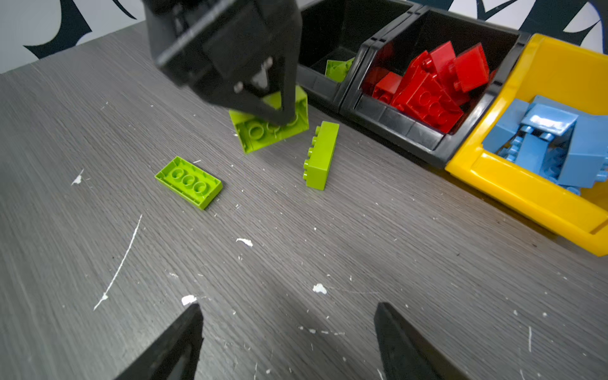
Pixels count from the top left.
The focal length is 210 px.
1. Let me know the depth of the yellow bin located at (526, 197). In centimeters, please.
17.7 centimeters
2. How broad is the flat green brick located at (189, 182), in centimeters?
3.2 centimeters
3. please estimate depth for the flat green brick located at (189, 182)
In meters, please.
0.224 meters
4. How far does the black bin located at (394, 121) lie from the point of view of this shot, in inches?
8.7 inches
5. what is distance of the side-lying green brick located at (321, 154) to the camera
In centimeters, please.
20.8 centimeters
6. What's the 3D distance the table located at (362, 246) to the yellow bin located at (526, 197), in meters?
0.140 meters
